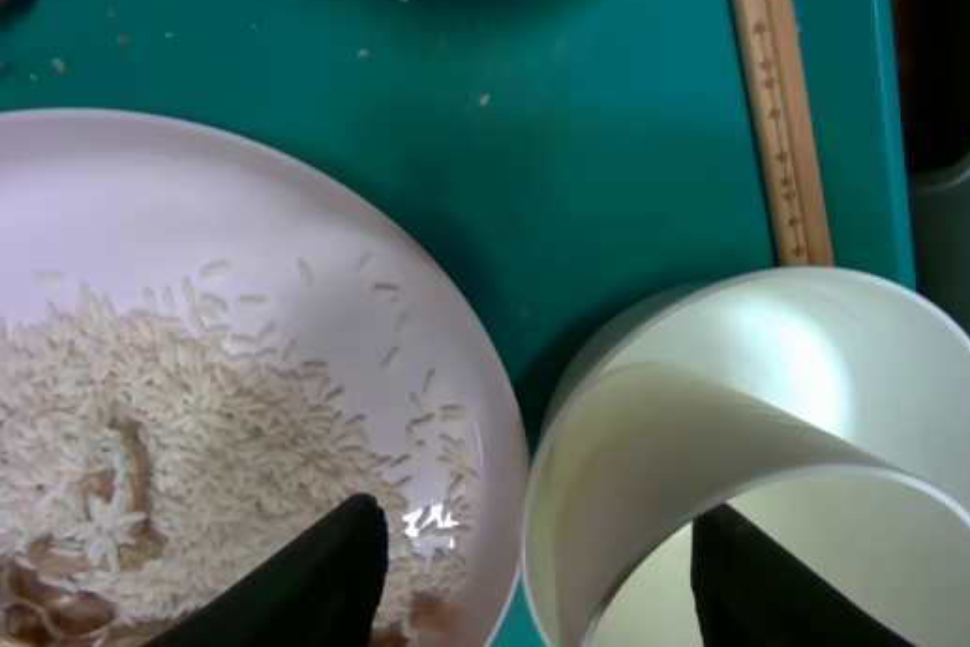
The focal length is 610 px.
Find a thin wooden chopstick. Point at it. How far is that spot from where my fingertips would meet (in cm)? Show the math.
Where the fingertips would meet: pixel (536, 527), depth ≈ 9.5 cm
Thin wooden chopstick: pixel (762, 8), depth ≈ 15.7 cm
Ahead = object depth - fingertip depth = 15.7 - 9.5 = 6.2 cm
Right of the fingertips ≈ 5.8 cm
Down from the fingertips ≈ -11.3 cm
Distance = √(ahead² + right² + down²) = √(6.2² + 5.8² + (-11.3)²) = 14.1 cm
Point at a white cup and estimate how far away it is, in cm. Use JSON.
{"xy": [666, 447], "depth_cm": 13.0}
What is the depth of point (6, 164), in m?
0.126
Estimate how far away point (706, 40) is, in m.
0.159
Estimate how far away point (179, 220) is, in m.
0.138
